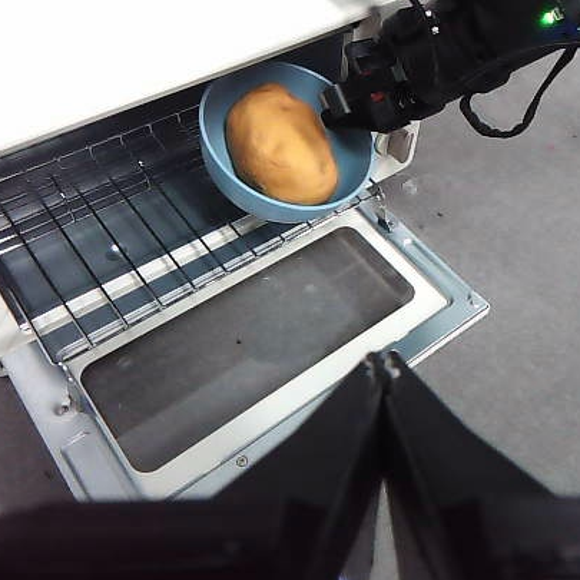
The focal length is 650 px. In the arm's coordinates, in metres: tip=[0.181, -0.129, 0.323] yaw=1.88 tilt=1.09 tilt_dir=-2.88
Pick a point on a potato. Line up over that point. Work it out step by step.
Potato: at (281, 143)
Going straight down, the gripper lands: below the picture
Gap right in the picture ≈ -0.054 m
Gap up in the picture ≈ 0.275 m
Picture right, in the arm's axes = (cos(yaw), sin(yaw)) = (cos(1.88), sin(1.88)) = (-0.304, 0.953)
Picture up, in the arm's axes = (-sin(yaw), cos(yaw)) = (-0.953, -0.304)
Move = gap right * picture right + gap up * picture up = -0.054 * (-0.304, 0.953) + 0.275 * (-0.953, -0.304) = (-0.246, -0.135) m
Target = tip + move = (0.181, -0.129) + (-0.246, -0.135) = (-0.065, -0.264) m
Distance to move = sqrt((-0.246)^2 + (-0.135)^2) = 0.281 m
Lined up before moving (within 0.02 m)? 0.281 >= 0.02, so no
